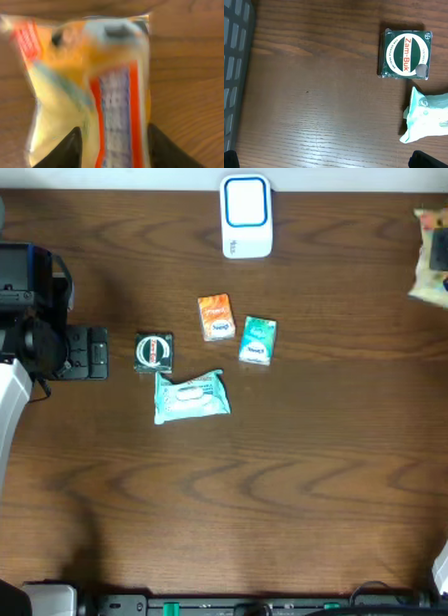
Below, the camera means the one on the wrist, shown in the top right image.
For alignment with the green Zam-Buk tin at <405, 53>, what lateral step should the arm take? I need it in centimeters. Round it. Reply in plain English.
11 cm right or so.

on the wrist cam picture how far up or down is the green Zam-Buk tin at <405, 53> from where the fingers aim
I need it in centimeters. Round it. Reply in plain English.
Looks like 2 cm up.

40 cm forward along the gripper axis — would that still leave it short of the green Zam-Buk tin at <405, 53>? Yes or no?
no

